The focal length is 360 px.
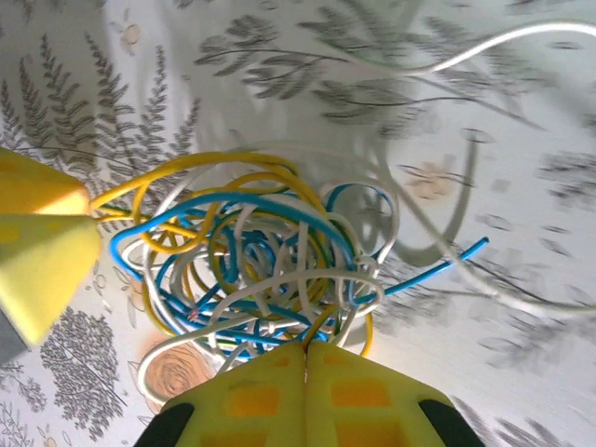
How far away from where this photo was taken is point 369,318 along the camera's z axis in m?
0.111

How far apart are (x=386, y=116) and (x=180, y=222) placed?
0.072 meters

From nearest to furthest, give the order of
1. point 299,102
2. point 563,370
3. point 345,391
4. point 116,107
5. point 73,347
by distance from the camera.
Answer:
1. point 345,391
2. point 563,370
3. point 299,102
4. point 116,107
5. point 73,347

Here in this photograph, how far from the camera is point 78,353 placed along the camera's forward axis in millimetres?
171

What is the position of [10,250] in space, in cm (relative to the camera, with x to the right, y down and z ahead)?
(-7.9, 0.8, 9.8)

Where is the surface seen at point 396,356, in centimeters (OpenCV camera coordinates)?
(2.9, 4.0, 10.9)

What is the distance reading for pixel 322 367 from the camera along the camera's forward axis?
0.247ft

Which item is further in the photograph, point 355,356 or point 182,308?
point 182,308

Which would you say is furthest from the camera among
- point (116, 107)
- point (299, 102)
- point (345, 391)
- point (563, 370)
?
point (116, 107)

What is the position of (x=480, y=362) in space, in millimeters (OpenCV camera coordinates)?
(50, 38, 99)

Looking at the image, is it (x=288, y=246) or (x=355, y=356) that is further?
(x=288, y=246)

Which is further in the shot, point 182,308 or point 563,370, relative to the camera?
point 182,308

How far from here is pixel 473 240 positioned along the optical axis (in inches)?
3.86

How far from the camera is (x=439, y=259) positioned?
0.102 meters

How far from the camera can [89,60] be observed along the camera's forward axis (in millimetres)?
154

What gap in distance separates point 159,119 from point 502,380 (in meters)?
0.144

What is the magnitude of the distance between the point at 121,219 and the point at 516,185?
0.143 m

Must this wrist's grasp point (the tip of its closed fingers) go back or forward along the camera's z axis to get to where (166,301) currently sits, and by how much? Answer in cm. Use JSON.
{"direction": "forward", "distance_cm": 3.4}

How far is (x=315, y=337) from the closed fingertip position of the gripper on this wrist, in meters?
0.007

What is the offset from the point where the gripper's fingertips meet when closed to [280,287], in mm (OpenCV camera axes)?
(-7, -16, 19)

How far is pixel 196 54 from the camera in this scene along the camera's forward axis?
0.430ft

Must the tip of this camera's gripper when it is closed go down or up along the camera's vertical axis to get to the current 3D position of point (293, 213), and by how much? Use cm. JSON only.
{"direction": "up", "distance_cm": 3.8}

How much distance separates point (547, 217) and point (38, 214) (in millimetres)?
147

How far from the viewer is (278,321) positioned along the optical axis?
0.110m

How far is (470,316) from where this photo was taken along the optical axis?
0.327 ft

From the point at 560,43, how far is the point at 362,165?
0.056m

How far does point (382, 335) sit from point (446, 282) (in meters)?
0.025
